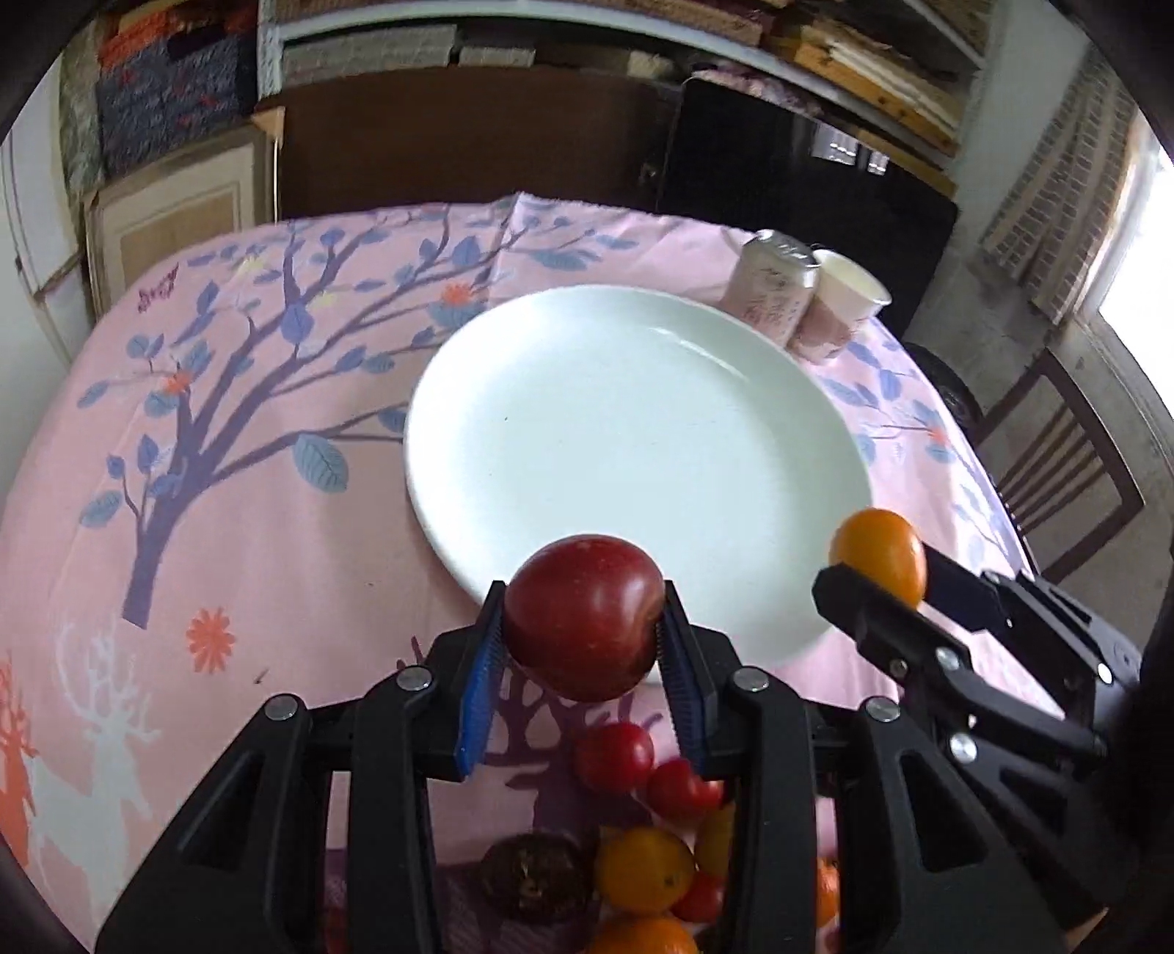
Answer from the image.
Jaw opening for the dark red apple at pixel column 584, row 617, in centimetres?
3.5 centimetres
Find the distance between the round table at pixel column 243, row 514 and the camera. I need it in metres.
I'd estimate 0.188 metres.
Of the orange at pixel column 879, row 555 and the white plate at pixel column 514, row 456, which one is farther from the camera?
The white plate is the more distant one.
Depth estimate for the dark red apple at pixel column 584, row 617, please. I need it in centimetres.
The depth is 9.1 centimetres.
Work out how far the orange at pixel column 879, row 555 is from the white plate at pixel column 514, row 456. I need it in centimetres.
Estimated: 17.6 centimetres.
